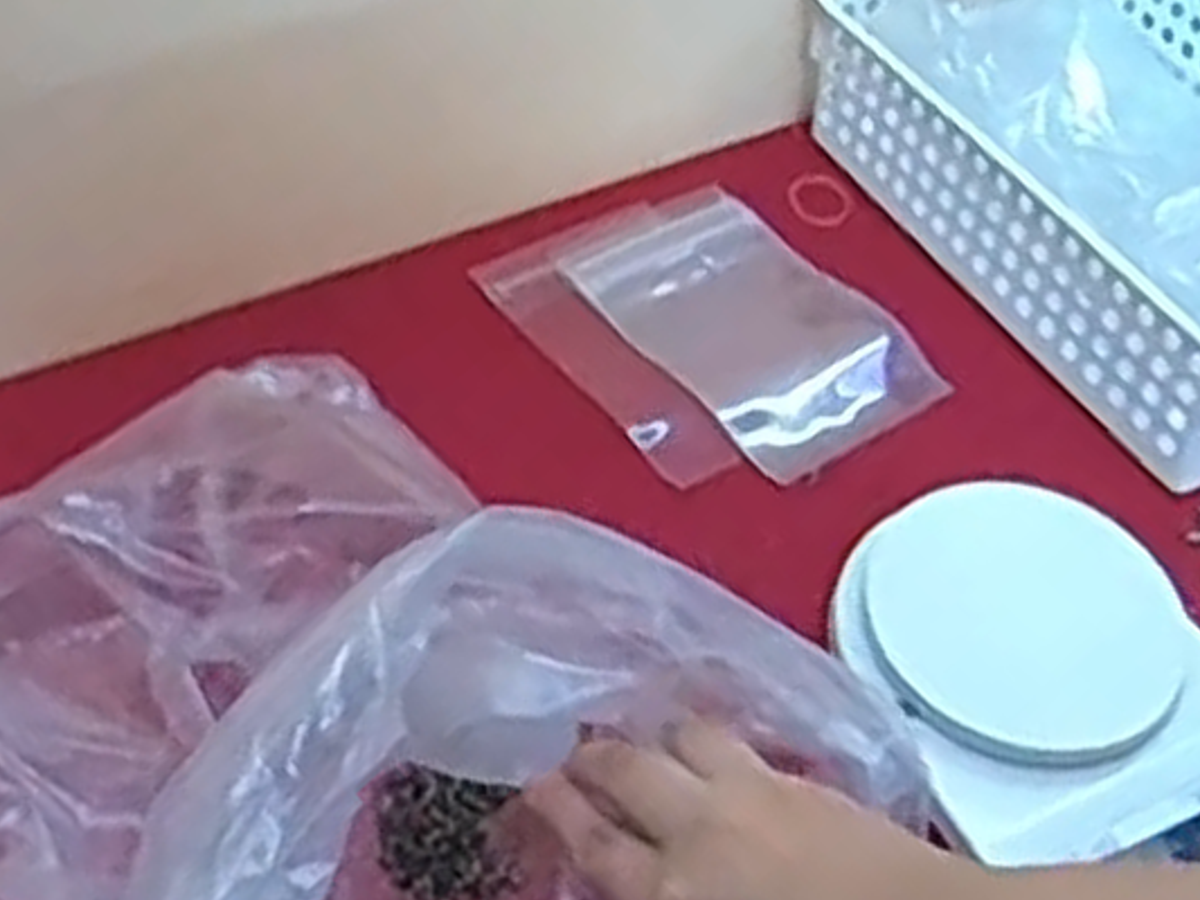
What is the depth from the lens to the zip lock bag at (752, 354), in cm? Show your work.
Edges: (557, 267), (946, 393)
Physical span across the line of sight ≈ 17.7 cm
Span in pixels = √((946 - 557)² + (393 - 267)²) = 409 px
Focal length ≈ 1690 px
Distance = focal length × physical span / span in pixels = 1690 × 17.7 / 409 = 73.1 cm
